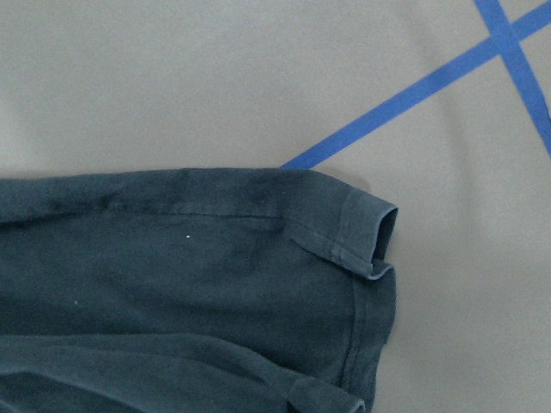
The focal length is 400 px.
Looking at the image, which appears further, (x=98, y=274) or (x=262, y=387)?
(x=98, y=274)

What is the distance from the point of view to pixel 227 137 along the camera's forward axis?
0.722 feet

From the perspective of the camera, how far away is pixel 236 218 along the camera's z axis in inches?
8.87

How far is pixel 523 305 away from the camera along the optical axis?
0.743ft

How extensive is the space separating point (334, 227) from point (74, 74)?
0.546 feet

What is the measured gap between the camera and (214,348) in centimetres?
22.1

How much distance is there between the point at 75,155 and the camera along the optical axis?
0.231 meters

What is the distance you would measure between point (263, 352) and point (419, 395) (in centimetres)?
10.3

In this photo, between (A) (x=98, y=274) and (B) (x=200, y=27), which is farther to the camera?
(A) (x=98, y=274)

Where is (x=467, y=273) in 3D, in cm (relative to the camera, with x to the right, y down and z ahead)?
(10.8, 3.8, 22.5)

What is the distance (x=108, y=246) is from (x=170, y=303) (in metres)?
0.050

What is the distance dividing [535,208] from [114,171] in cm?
23.5

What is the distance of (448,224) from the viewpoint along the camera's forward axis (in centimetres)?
22.0

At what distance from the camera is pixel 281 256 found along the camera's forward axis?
225 mm

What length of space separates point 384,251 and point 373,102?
8.1 centimetres

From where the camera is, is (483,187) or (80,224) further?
(80,224)

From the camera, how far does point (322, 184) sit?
0.217m

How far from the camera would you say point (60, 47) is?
0.218m

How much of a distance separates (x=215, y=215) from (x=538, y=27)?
190mm

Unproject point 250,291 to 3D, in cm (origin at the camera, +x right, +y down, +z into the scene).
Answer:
(-1.5, 4.9, 22.6)

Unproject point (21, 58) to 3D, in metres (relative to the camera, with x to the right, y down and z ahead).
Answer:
(-0.142, -0.082, 0.221)
